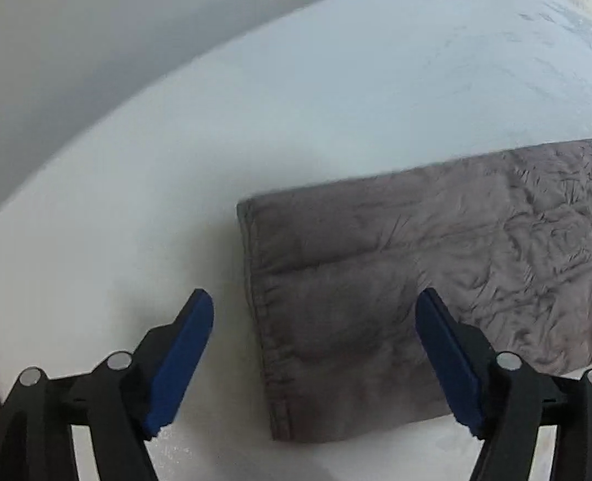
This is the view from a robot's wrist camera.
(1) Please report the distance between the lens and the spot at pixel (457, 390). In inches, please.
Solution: About 2.9 inches.
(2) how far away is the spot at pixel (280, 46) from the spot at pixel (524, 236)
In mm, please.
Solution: About 270 millimeters.
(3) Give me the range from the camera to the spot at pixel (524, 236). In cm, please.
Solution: About 15.9 centimeters.
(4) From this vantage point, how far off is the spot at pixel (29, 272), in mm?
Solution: About 205 millimeters.
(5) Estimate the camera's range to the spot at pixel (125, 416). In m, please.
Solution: About 0.057 meters.
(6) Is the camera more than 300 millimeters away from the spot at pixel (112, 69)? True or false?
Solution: True.
